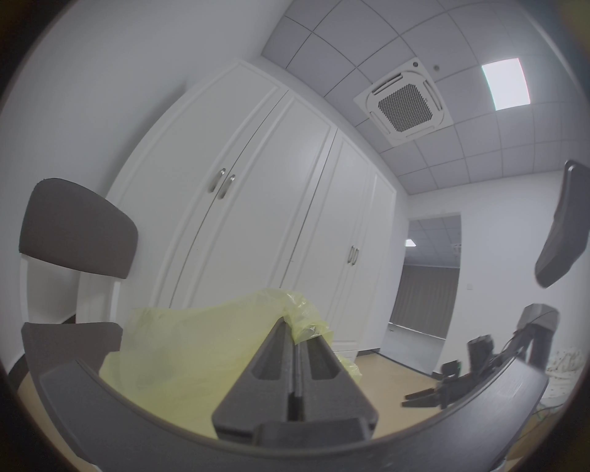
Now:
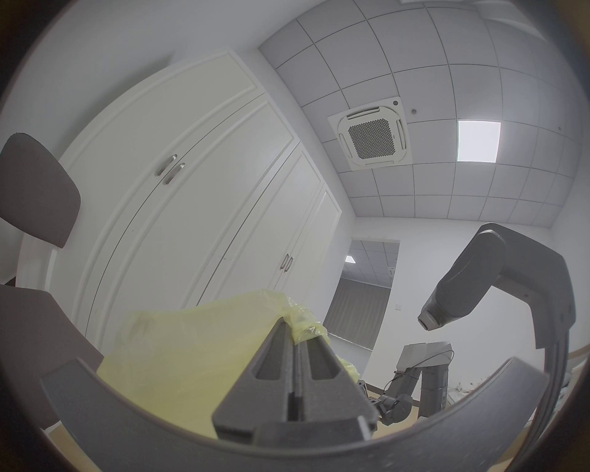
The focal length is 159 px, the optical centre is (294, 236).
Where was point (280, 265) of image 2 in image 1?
[347, 259]
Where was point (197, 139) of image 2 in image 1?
[239, 149]
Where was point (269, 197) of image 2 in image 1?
[323, 191]
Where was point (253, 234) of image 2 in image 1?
[315, 231]
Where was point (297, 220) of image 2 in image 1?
[355, 209]
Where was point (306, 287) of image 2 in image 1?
[375, 278]
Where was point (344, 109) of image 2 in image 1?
[367, 86]
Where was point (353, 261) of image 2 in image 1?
[413, 244]
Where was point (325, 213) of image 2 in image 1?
[381, 196]
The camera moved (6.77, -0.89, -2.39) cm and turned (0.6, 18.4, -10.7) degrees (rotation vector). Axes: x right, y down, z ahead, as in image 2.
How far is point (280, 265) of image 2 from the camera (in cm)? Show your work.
In image 1: (347, 259)
Lens distortion: small
Without the rotation = (347, 259) rotated by (-0.6, -18.4, 10.7) degrees = (289, 264)
Parallax in x = 289 - 280 = 9 px, too small to triangulate
Depth ≈ 96.3 cm
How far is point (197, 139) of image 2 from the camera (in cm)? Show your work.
In image 1: (239, 149)
Lens distortion: too large to triangulate
Depth ≈ 54.1 cm
